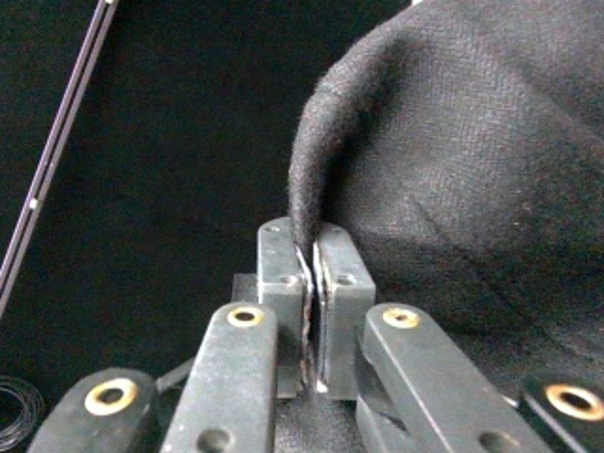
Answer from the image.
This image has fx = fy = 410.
Kindly provide the distance between point (27,155) and point (6,297). (in m) 0.39
Can you tell how far point (34,21) is from the camera in m? 0.94
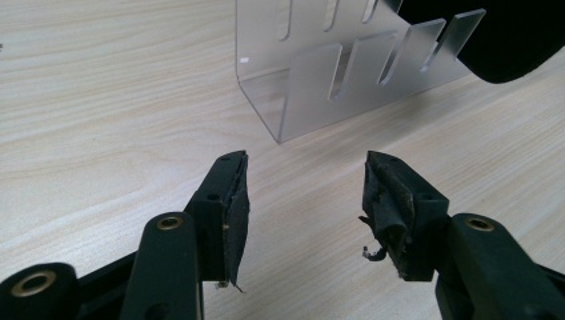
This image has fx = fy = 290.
Kindly provide the distance between the rack near (347,74) and the cap near (507,35). (in m) 0.10
Can you tell how far point (85,304) is from the camera in m? 0.06
